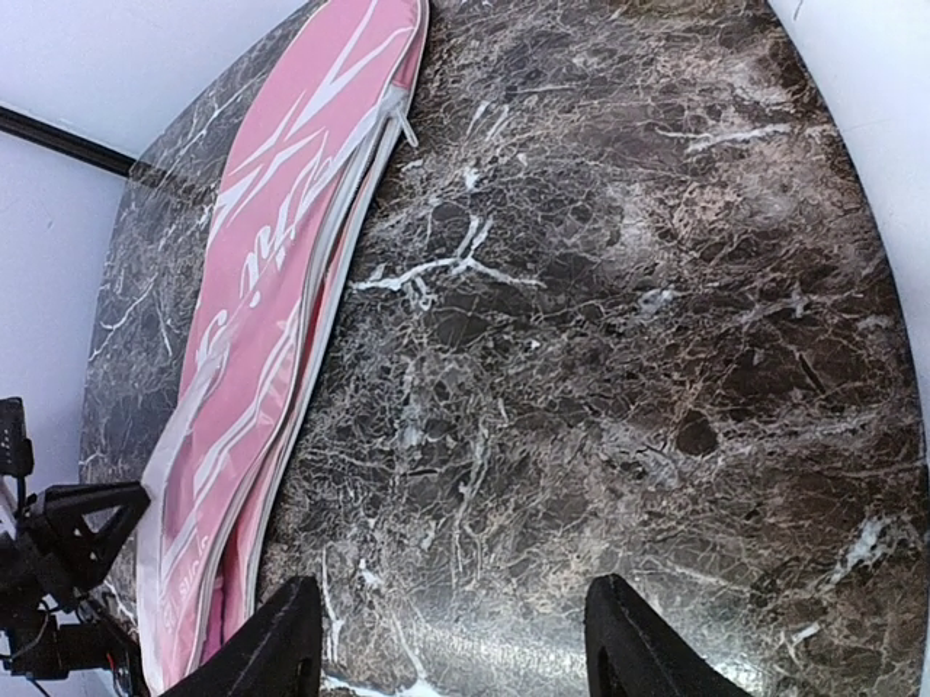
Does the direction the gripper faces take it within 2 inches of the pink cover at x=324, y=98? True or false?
false
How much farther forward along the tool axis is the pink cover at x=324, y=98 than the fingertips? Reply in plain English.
Looks like 12.2 inches.
